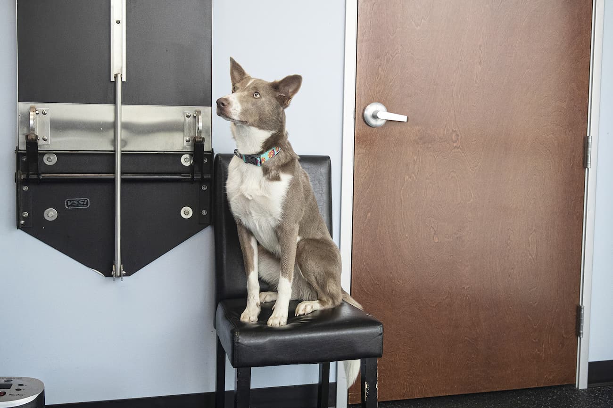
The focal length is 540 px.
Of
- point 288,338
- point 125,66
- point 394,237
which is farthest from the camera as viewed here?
point 394,237

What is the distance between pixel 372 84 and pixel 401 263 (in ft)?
2.50

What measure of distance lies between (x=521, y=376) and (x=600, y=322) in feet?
1.54

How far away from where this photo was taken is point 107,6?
1.92 meters

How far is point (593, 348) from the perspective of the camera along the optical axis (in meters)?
2.56

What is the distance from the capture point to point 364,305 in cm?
228

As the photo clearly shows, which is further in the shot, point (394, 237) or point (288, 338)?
point (394, 237)

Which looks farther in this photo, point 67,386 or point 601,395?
point 601,395

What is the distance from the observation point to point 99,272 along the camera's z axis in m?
2.01

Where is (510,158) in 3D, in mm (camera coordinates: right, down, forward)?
(901, -201, 2377)

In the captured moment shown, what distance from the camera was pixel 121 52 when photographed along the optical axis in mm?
1932

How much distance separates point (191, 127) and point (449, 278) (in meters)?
1.27

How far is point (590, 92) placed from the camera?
2.43m

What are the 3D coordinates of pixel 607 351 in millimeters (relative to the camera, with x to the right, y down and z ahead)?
(1437, 704, 2572)

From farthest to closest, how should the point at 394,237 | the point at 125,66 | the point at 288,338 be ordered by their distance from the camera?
1. the point at 394,237
2. the point at 125,66
3. the point at 288,338

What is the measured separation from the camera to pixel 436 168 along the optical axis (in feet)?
7.55

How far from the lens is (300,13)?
212cm

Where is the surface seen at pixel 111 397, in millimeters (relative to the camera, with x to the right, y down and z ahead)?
(-752, 745, 2070)

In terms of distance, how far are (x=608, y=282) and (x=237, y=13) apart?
208 cm

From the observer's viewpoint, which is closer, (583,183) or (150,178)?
(150,178)

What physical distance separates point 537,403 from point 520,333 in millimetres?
305

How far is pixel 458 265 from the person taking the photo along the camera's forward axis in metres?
2.36

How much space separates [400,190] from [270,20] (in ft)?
2.84
